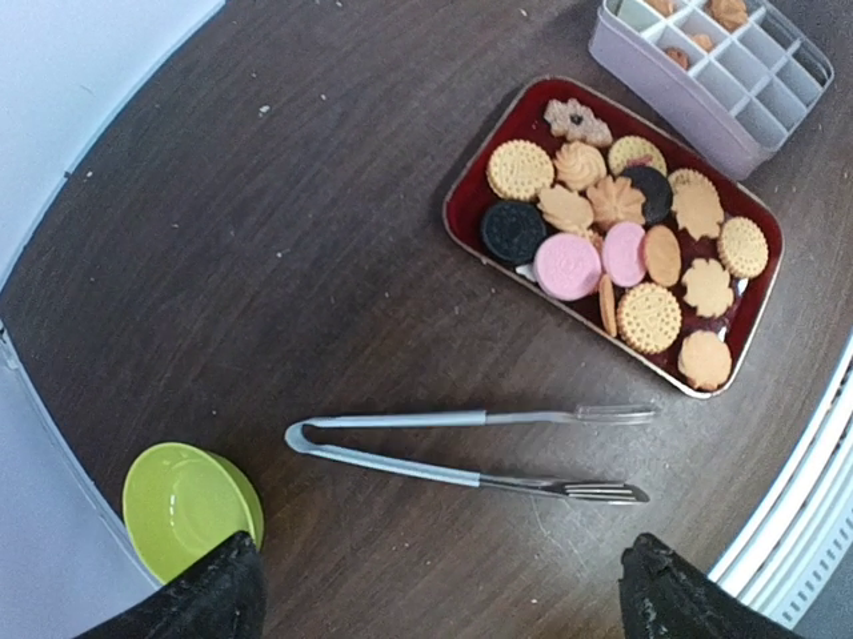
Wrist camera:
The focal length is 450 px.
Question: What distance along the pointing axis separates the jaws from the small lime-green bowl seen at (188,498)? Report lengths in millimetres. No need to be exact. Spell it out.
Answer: one hundred forty-seven millimetres

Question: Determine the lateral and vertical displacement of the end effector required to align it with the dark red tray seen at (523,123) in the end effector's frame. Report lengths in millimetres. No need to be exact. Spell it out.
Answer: sixty-one millimetres right, one hundred four millimetres up

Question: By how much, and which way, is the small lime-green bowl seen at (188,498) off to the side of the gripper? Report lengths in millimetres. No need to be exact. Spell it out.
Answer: one hundred ninety-two millimetres left

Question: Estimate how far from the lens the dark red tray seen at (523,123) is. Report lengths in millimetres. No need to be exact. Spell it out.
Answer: three hundred sixteen millimetres

